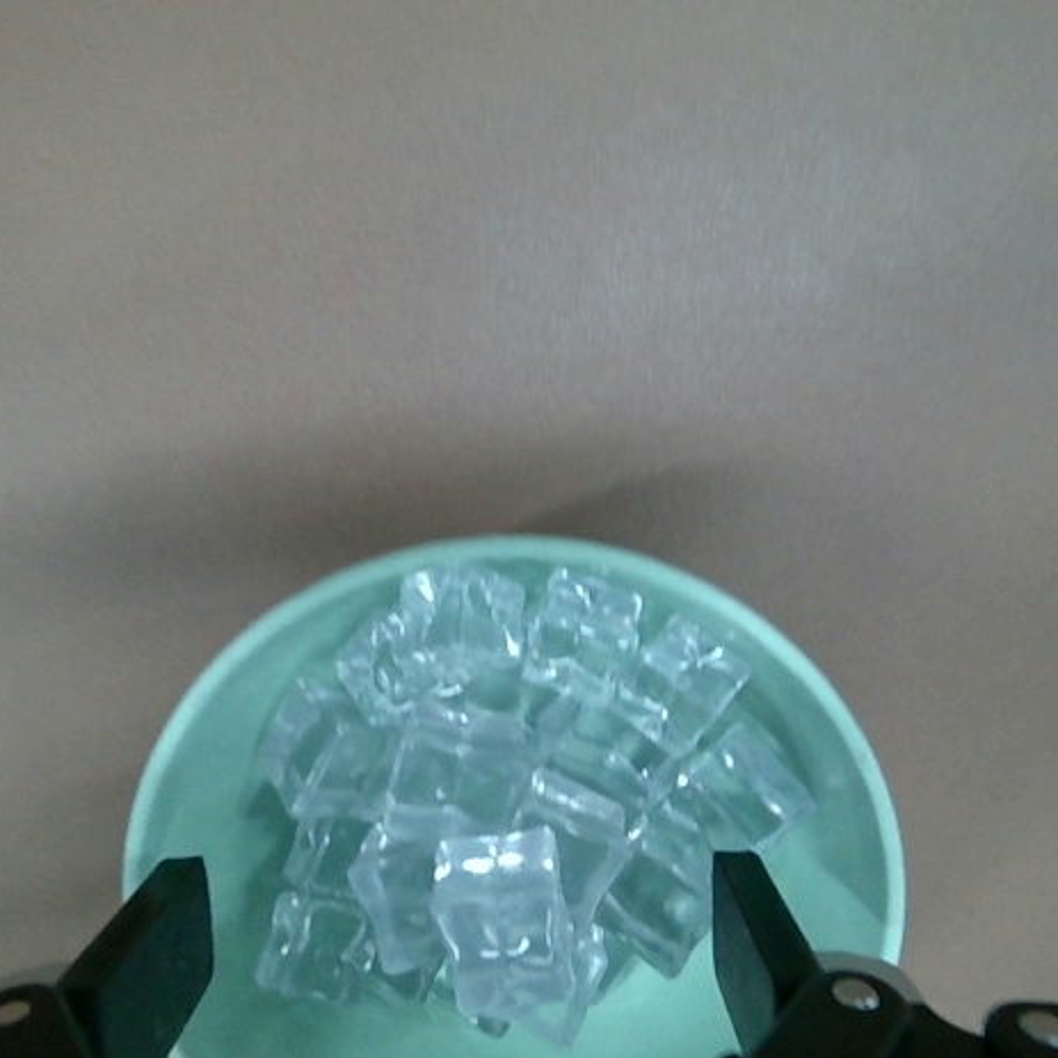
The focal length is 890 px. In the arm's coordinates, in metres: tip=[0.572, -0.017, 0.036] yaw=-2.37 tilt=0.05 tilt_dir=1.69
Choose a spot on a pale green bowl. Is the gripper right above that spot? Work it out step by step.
Pale green bowl: at (647, 1040)
Spot straight below the gripper: (468, 832)
Error right in the picture ~ 0.037 m
Error up in the picture ~ -0.044 m
Picture right, in the arm's axes = (cos(yaw), sin(yaw)) = (cos(-2.37), sin(-2.37)) = (-0.717, -0.697)
Picture up, in the arm's axes = (-sin(yaw), cos(yaw)) = (0.697, -0.717)
Move = error right * picture right + error up * picture up = 0.037 * (-0.717, -0.697) + (-0.044) * (0.697, -0.717) = (-0.057, 0.006) m
New position = tip + move = (0.572, -0.017) + (-0.057, 0.006) = (0.515, -0.011) m
Distance to move = sqrt((-0.057)**2 + 0.006**2) = 0.057 m
Lined up (within 0.02 m)? 0.057 >= 0.02, so no
